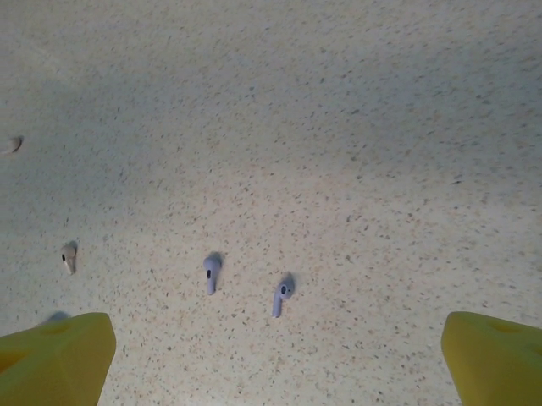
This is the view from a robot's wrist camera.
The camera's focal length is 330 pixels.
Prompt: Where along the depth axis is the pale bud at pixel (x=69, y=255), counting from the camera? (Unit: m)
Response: 0.354 m

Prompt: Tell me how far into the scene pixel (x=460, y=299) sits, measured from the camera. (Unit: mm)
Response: 236 mm

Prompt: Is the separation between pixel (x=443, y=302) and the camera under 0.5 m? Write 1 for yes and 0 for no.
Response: 1

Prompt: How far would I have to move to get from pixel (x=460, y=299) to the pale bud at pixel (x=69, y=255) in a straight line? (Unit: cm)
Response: 37.3 cm

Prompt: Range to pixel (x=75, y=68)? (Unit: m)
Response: 0.433 m

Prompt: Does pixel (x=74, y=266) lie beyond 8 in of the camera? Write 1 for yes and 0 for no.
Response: 1

